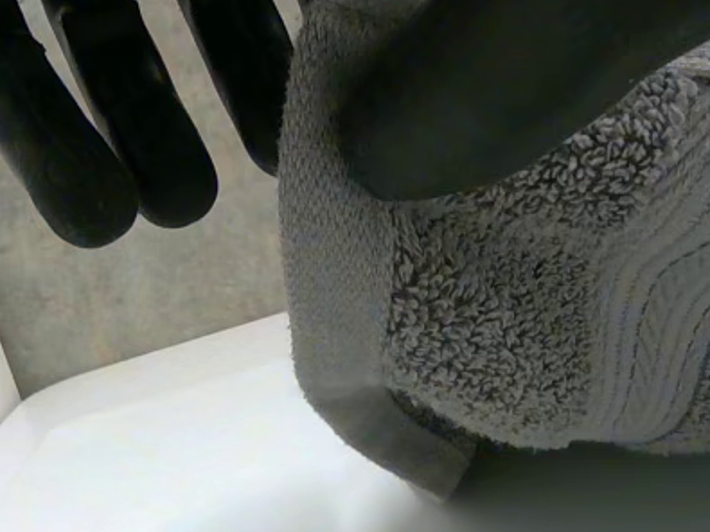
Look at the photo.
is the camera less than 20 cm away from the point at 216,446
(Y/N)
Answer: N
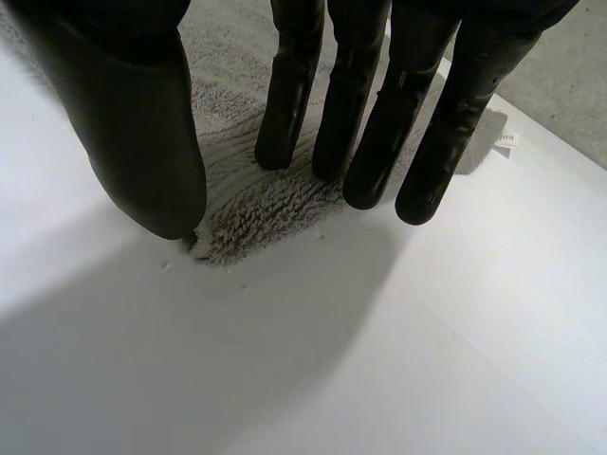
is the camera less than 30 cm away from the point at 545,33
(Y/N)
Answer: N
